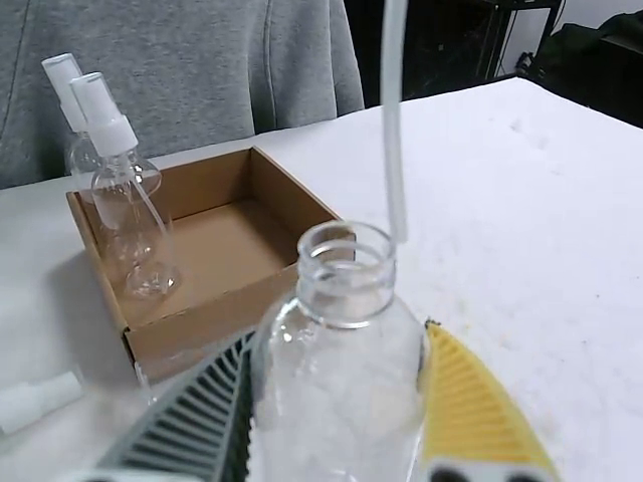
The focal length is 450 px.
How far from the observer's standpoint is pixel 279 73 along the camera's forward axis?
1.661 ft

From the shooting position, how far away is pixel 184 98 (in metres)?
0.45

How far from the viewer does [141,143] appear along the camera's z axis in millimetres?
457

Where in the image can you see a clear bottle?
(337,403)

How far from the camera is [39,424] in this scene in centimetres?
25.1

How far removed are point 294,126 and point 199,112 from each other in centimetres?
11.9

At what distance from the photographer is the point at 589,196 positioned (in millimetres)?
439

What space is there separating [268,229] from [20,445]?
0.718 ft

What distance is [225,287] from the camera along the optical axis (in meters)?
0.33

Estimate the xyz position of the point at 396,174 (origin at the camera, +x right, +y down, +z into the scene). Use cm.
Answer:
(7.4, -6.8, 45.1)

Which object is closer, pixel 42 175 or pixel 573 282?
pixel 573 282

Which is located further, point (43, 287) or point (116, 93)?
point (116, 93)

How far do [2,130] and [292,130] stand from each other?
28.5cm

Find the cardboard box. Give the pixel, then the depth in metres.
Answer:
(216, 316), 0.267 metres

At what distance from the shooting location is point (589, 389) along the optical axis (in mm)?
276

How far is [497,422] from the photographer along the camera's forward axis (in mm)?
85

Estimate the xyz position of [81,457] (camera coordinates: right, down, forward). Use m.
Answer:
(-0.126, 0.112, 0.237)

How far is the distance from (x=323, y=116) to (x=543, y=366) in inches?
14.78

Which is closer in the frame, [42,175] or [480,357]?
[480,357]
